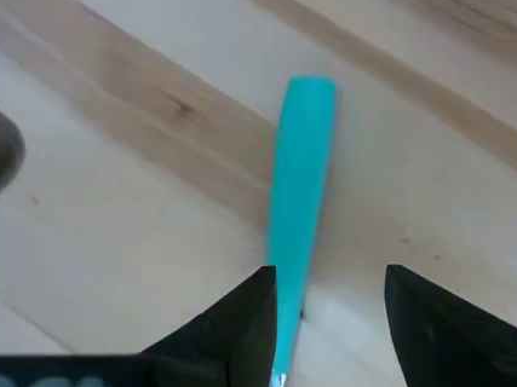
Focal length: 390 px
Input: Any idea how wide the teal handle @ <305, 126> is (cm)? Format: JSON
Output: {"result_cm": 1.8}
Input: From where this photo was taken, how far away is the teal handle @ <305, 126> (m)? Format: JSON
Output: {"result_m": 0.143}
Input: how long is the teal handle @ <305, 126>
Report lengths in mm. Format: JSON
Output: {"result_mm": 115}
